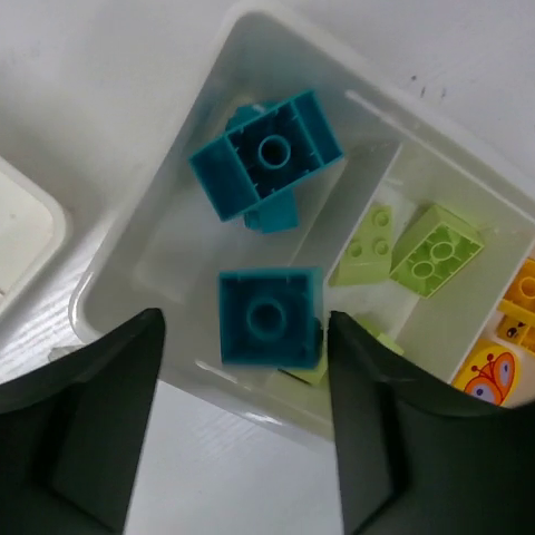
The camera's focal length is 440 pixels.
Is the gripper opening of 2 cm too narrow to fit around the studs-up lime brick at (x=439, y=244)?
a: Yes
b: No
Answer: a
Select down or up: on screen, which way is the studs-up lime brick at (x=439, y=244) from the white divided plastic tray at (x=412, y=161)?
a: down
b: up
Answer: a
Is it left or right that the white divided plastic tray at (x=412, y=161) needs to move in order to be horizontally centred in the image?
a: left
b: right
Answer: a
